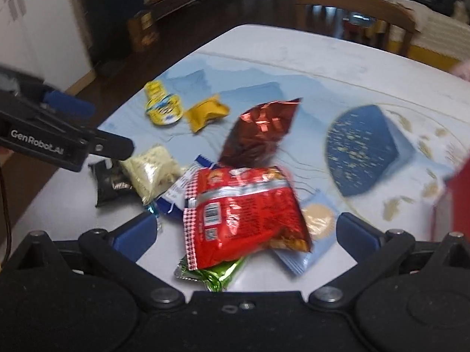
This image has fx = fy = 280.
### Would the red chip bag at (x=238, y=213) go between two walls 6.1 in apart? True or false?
True

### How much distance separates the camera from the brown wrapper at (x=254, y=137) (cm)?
Approximately 27.3 cm

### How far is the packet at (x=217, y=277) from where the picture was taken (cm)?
Approximately 21.4 cm

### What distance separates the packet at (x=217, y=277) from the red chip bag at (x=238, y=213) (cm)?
Approximately 5.8 cm

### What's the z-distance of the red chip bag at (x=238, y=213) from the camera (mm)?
Approximately 227 mm

